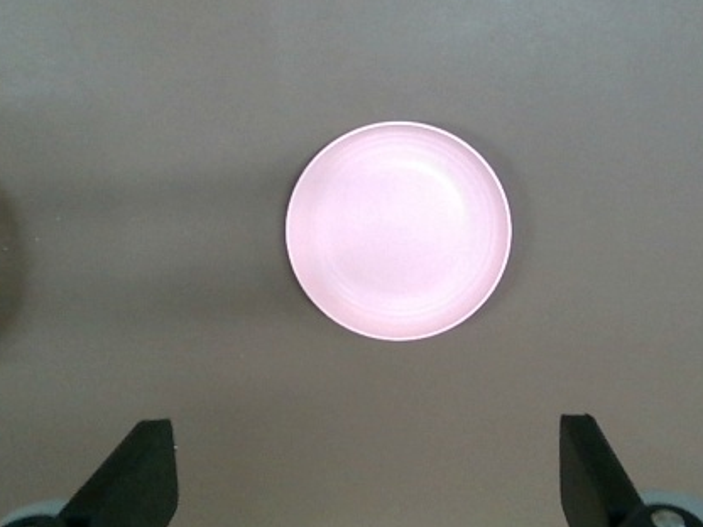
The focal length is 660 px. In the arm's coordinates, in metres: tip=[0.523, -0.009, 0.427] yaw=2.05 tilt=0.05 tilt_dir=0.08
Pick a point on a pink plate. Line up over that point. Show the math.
Pink plate: pixel (399, 228)
Where the gripper would land: (403, 181)
Error right in the image ~ -0.005 m
Error up in the image ~ -0.042 m
Image right, in the arm's axes = (cos(yaw), sin(yaw)) = (cos(2.05), sin(2.05)) = (-0.461, 0.887)
Image up, in the arm's axes = (-sin(yaw), cos(yaw)) = (-0.887, -0.461)
Move = error right * image right + error up * image up = -0.005 * (-0.461, 0.887) + (-0.042) * (-0.887, -0.461) = (0.040, 0.015) m
Goal = tip + move = (0.523, -0.009) + (0.040, 0.015) = (0.563, 0.006) m
Length of the move = sqrt(0.040**2 + 0.015**2) = 0.043 m
Lined up before the move (within 0.02 m)? 0.043 >= 0.02, so no
